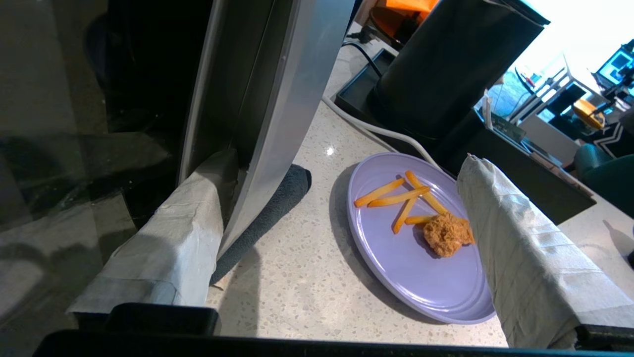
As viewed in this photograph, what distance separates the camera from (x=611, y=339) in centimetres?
6.3

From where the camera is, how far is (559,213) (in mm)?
373

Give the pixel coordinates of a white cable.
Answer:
(376, 128)

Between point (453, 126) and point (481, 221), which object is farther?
point (453, 126)

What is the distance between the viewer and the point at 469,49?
343mm

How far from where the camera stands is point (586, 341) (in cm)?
6.4

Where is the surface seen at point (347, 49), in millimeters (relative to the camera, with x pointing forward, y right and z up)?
(529, 47, 218)

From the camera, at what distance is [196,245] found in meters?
0.085

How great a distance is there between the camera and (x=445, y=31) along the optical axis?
1.140ft

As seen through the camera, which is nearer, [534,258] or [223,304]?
[534,258]

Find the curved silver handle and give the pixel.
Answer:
(278, 109)

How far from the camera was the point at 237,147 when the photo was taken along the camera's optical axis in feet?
0.411

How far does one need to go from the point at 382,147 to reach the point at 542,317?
0.322 metres

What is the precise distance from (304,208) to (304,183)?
22mm

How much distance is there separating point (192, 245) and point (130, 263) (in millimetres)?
15

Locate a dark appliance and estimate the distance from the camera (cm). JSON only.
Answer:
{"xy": [446, 65], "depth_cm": 36.3}

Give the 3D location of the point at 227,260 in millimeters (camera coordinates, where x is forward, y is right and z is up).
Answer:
(218, -62, -53)

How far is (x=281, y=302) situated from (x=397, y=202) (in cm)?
16.0

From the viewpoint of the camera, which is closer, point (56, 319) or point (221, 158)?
point (221, 158)

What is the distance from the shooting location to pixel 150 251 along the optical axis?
7.6 centimetres
